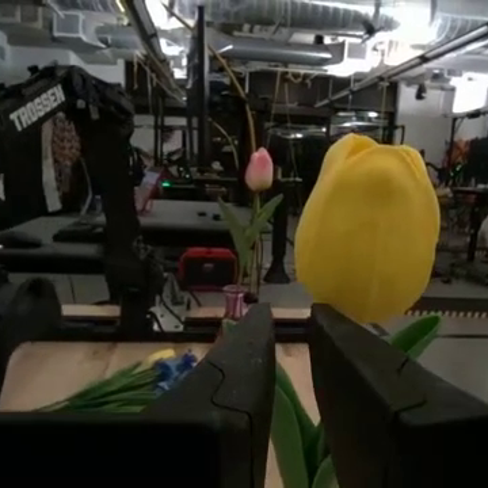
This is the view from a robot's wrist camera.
> How far are the pincers' tips from the bloom at pixel <262, 170>?
~40.6 cm
